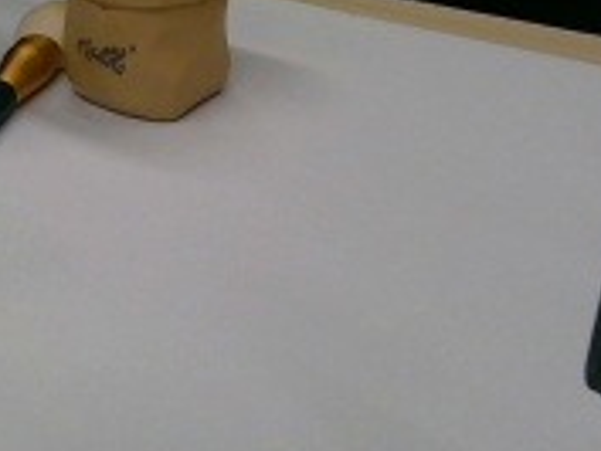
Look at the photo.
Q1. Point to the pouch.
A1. [147, 18]

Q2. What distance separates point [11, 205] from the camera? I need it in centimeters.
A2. approx. 29 cm

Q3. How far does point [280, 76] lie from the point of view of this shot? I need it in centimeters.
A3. approx. 40 cm

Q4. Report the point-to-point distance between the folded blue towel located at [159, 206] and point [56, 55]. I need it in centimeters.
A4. not in this picture

